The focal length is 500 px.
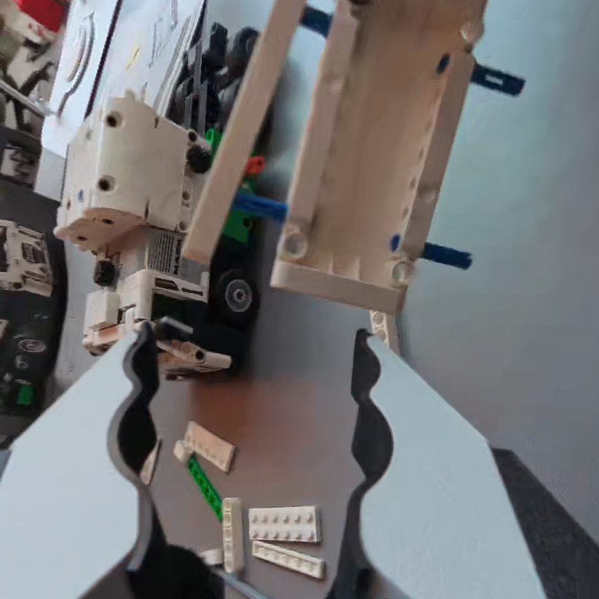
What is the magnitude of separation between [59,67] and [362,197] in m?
0.679

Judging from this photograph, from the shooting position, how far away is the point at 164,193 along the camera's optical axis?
0.842 ft

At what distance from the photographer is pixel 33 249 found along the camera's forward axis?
499 millimetres

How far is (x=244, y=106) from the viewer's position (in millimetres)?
140

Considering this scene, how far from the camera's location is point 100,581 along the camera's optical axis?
0.197ft

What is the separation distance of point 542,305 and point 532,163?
0.175ft

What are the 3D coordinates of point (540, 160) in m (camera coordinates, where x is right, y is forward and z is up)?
(0.084, 0.198, 0.046)

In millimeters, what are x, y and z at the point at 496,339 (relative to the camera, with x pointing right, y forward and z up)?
(70, 189, -17)

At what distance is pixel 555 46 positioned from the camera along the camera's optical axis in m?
0.209

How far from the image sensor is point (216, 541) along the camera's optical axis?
26.6 cm

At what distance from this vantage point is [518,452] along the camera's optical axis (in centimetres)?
17.1

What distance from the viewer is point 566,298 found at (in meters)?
0.177

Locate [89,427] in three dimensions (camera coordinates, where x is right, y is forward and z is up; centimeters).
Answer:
(-4.1, 9.1, -2.5)

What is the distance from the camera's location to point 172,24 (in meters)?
0.458
